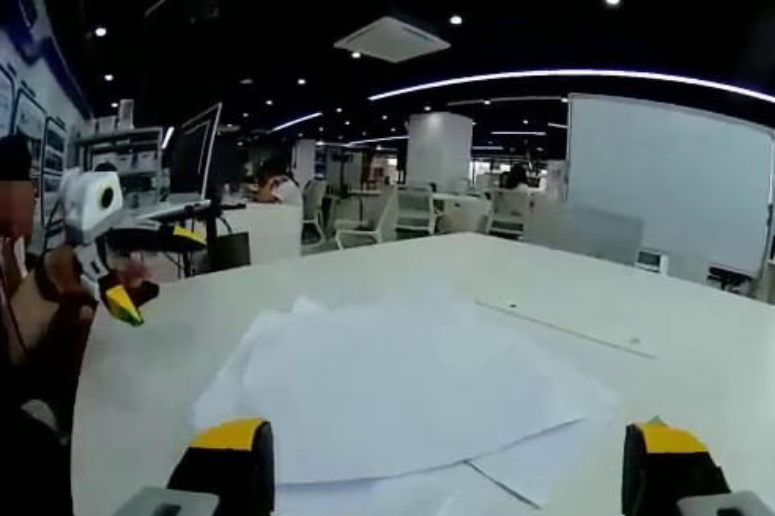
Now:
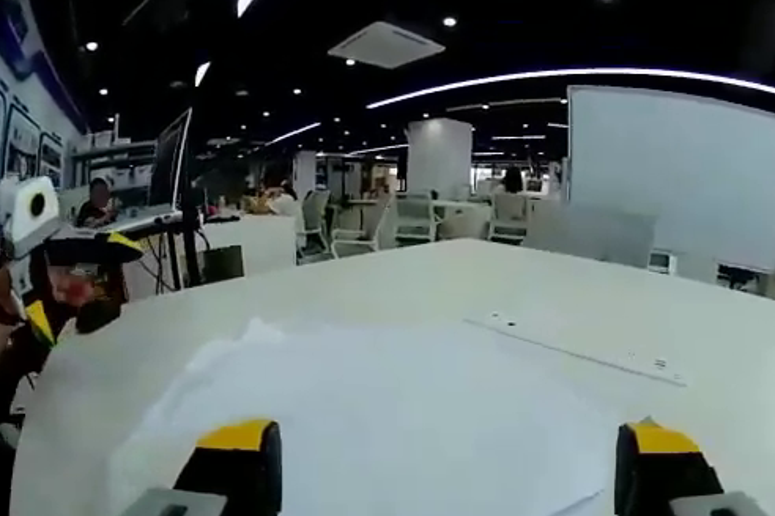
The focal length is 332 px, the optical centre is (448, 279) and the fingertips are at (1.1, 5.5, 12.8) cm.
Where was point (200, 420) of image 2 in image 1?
[265, 382]
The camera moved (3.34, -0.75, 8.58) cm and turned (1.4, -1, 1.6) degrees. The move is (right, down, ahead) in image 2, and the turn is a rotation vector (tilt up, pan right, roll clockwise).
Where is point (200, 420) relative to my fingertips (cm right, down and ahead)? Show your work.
Same point in image 1: (265, 382)
Lens distortion: too large to triangulate
Estimated depth ~ 19.1 cm
Right of the camera ~ -19.6 cm
Down from the camera ~ 11.2 cm
From the fingertips = (right, down, depth) - fingertips = (-19.6, 11.2, 19.1) - (1.1, 5.5, 12.8) = (-20.7, 5.7, 6.3) cm
Between the fingers? no
